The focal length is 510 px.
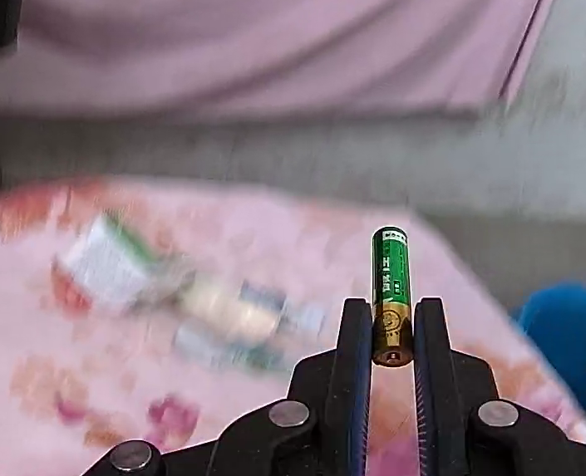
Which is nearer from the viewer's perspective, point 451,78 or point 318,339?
point 318,339

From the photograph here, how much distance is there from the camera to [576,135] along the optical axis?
5.130ft

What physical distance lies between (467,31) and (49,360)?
119.2cm

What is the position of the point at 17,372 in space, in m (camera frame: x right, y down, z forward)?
(-0.122, 0.060, 0.195)

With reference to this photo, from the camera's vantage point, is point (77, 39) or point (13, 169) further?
point (13, 169)

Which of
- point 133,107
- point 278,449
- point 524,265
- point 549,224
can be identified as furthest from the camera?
point 549,224

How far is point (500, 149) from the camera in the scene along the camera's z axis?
1.498 metres

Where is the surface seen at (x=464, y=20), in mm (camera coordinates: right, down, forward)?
(401, -524, 1098)

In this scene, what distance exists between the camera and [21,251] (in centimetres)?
26.8

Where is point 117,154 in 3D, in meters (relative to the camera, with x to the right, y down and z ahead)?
(-0.418, -0.186, 1.145)

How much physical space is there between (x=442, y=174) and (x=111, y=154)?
37.17 inches

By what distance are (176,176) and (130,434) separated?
108.7cm

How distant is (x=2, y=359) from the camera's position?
197mm

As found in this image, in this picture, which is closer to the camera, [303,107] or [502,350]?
[502,350]

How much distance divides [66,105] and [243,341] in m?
0.881

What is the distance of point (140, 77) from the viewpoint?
980 millimetres

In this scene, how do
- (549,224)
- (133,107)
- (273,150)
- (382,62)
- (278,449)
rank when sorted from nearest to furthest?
(278,449) < (133,107) < (382,62) < (273,150) < (549,224)

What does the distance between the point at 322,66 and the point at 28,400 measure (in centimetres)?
101.7

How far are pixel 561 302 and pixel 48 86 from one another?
0.971 m

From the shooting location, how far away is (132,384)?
217 millimetres

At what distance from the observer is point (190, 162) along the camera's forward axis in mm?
1216

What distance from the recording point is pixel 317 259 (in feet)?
1.164

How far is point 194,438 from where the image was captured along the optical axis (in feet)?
0.653
